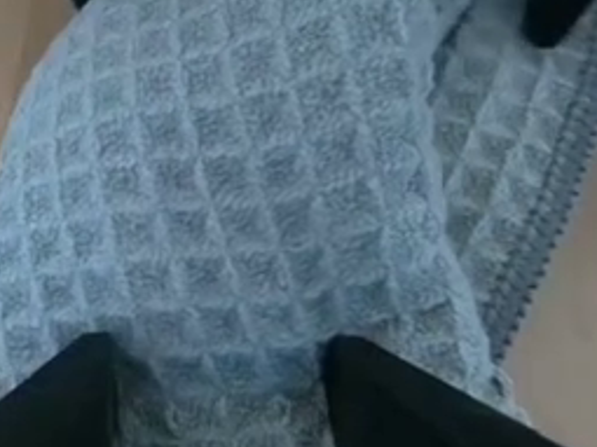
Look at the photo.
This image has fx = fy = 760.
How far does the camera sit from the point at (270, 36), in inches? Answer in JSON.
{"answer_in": 4.4}
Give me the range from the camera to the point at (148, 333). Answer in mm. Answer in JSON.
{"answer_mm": 103}
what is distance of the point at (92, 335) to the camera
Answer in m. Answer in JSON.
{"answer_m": 0.103}
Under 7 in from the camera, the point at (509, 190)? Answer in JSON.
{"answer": true}
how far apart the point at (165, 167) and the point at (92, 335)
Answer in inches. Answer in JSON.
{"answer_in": 1.0}
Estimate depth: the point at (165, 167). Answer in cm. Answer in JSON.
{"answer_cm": 10.7}
